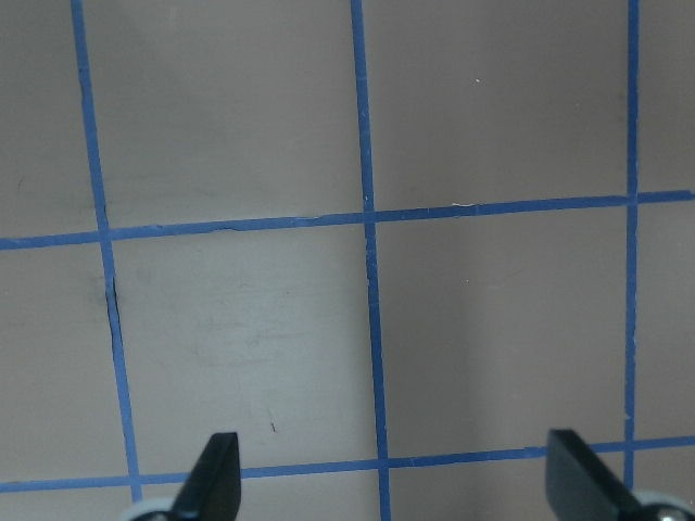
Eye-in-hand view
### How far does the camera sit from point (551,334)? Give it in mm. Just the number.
474

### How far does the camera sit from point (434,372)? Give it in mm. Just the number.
477

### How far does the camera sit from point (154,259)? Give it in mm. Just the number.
460

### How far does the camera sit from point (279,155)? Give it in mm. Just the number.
450

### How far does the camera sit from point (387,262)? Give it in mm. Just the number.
463

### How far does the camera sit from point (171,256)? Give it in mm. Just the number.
459

